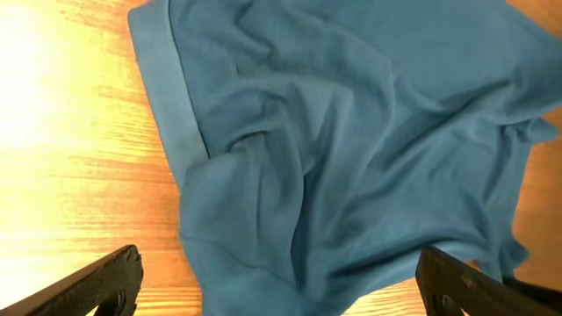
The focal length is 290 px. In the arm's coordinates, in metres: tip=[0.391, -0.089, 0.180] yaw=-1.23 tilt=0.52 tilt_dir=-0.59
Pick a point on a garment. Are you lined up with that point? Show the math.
Garment: pixel (348, 111)
Spot straight below the gripper: (202, 172)
Error right in the picture ~ 0.149 m
Error up in the picture ~ 0.052 m
Picture right, in the arm's axes = (cos(yaw), sin(yaw)) = (cos(-1.23), sin(-1.23)) = (0.334, -0.942)
Picture up, in the arm's axes = (-sin(yaw), cos(yaw)) = (0.942, 0.334)
Move = error right * picture right + error up * picture up = 0.149 * (0.334, -0.942) + 0.052 * (0.942, 0.334) = (0.099, -0.123) m
Target = tip + move = (0.391, -0.089) + (0.099, -0.123) = (0.490, -0.212) m
Length of the move = sqrt(0.099**2 + (-0.123)**2) = 0.158 m
Lined up (within 0.02 m)? 0.158 >= 0.02, so no
